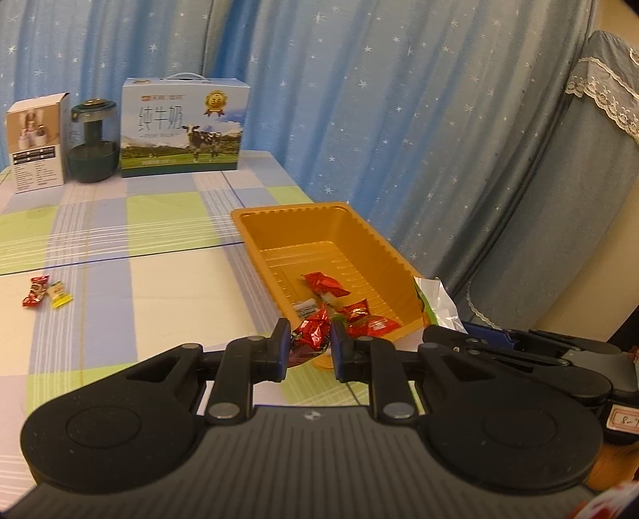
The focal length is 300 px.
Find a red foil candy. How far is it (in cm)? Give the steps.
Location: (320, 283)
Endpoints: (304, 275), (345, 295)
Size in pixels = √((345 − 304)² + (295 − 275)²) = 46 px
True size ≈ 6.4 cm
Depth = focal length × true size / size in pixels = 300 × 6.4 / 46 = 41.7 cm
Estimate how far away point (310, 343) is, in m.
0.141
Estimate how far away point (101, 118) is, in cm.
43.7
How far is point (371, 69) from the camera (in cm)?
73.6
